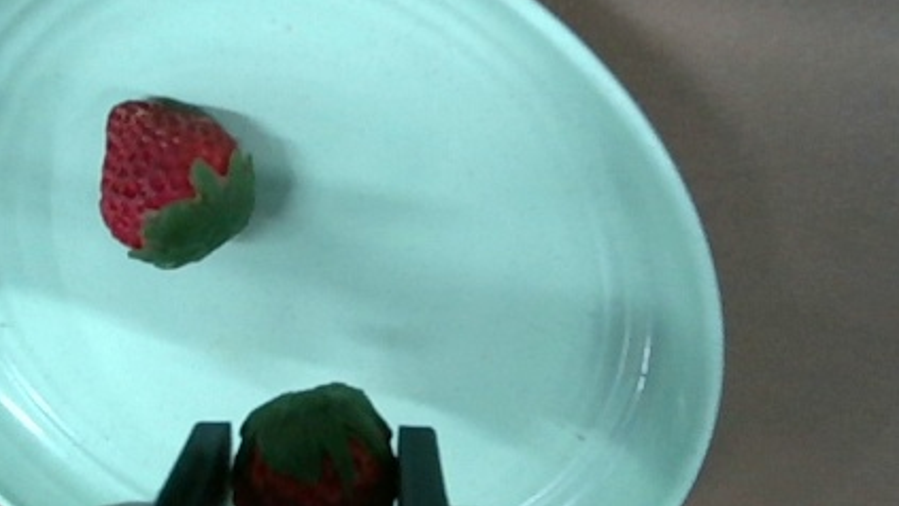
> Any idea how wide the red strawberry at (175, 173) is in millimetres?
Looks like 31mm.
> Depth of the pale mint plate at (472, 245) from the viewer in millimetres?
181mm, roughly.
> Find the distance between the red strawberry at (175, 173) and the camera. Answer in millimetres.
162mm or so.
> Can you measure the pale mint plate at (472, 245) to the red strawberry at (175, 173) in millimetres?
My estimate is 66mm.
